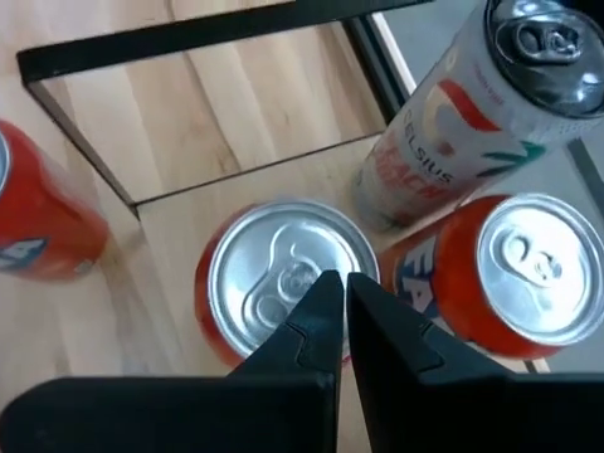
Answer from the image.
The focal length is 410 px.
Can you tell how far the tall white can at (480, 107) is from the camera?
13.2 cm
I need to know: is the shelf at (253, 107) over 10 cm from the camera? (yes/no)
Yes
Which one is more in the foreground, the spot at pixel (311, 349) or the red can at (278, 292)?
The spot at pixel (311, 349)
For my depth test, please say which of the spot at pixel (393, 235) and the spot at pixel (315, 277) is the farther object.
The spot at pixel (393, 235)
